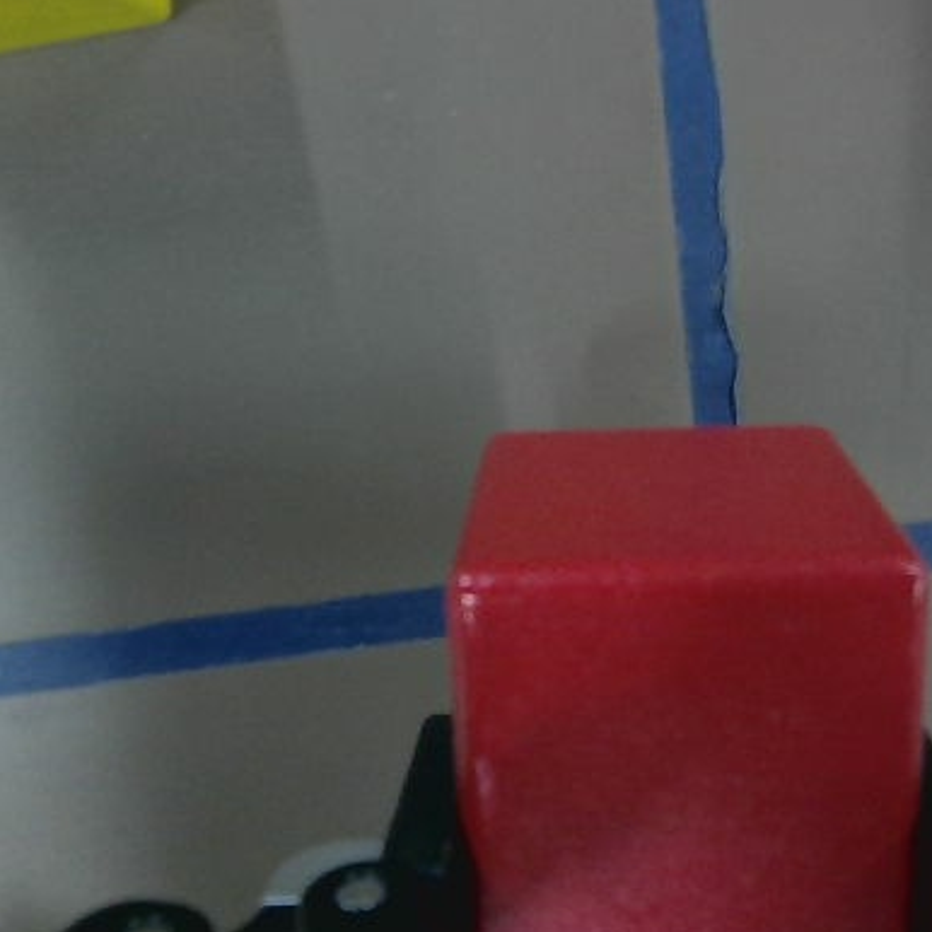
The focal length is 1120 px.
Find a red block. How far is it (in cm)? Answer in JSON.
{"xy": [686, 609], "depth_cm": 11.8}
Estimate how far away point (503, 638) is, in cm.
11.8
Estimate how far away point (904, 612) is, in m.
0.120
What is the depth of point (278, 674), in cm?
20.9
